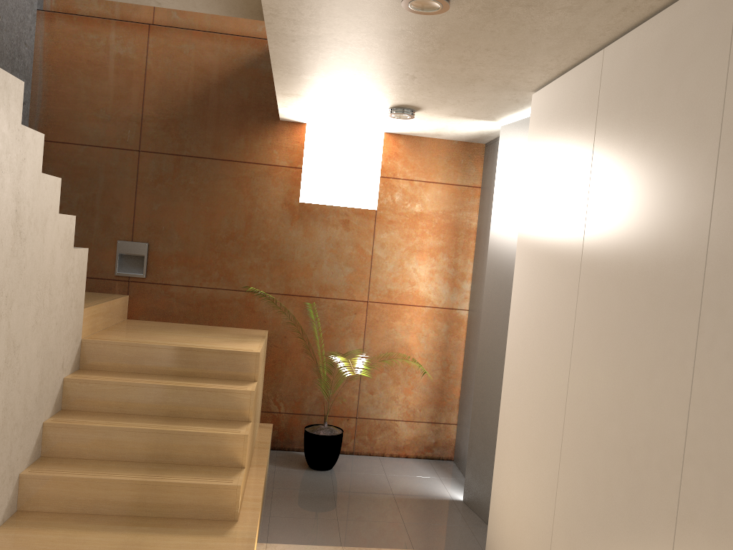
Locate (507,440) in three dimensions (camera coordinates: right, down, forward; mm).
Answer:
(726, 855, 3274)

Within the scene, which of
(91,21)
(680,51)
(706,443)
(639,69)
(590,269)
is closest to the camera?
(706,443)

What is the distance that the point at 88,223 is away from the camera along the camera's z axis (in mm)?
4696

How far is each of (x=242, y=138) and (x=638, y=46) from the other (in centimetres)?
314

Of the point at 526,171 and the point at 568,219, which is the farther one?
the point at 526,171

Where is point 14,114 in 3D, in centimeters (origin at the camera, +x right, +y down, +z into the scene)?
(-147, -67, 266)

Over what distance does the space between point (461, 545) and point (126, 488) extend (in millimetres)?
1844

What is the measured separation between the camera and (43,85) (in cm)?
462

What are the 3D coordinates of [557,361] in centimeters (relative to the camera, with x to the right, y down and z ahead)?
(83, 37, 275)

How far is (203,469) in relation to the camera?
3.32m

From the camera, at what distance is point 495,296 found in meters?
4.04

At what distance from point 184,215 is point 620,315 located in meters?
3.43

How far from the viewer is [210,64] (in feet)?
15.5

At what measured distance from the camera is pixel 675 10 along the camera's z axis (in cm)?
208

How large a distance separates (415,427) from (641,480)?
309cm

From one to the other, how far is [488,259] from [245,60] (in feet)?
7.72

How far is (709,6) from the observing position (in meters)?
1.90

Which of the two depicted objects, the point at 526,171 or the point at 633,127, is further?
the point at 526,171

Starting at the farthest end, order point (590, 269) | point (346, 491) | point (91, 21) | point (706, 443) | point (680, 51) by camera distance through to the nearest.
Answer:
point (91, 21) > point (346, 491) > point (590, 269) > point (680, 51) > point (706, 443)

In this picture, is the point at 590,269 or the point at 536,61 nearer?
the point at 590,269

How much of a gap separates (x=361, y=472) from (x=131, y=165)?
283 centimetres

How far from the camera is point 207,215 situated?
4.78 metres

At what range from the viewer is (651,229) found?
2.10 m
